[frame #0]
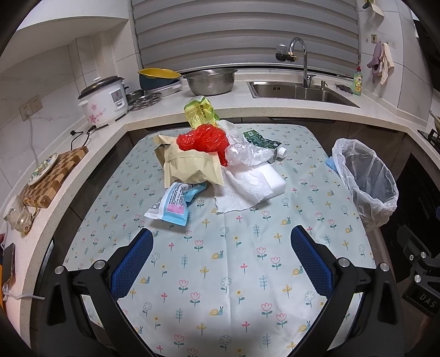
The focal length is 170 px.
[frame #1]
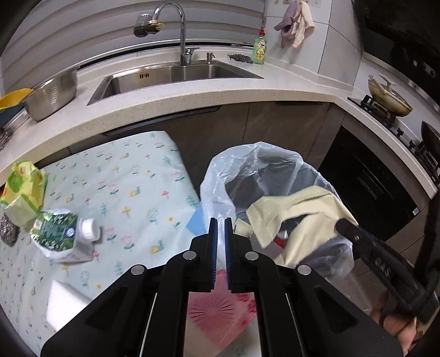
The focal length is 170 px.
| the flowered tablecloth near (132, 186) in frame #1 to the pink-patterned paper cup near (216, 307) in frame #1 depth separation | 100 mm |
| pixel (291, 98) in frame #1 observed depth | 490 mm |
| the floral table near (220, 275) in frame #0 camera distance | 237 mm |
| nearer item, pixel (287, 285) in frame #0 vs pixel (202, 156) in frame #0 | Pixel (287, 285) in frame #0 |
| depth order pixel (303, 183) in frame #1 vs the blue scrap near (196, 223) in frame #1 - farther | Pixel (303, 183) in frame #1 |
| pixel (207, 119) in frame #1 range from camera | 427 mm |
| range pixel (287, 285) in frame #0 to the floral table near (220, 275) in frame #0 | 107 mm |
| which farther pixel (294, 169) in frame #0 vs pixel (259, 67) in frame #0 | Pixel (259, 67) in frame #0 |
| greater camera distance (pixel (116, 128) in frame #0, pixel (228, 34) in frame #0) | Pixel (228, 34) in frame #0 |
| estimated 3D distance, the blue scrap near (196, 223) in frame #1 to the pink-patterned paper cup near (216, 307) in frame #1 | 105 mm |
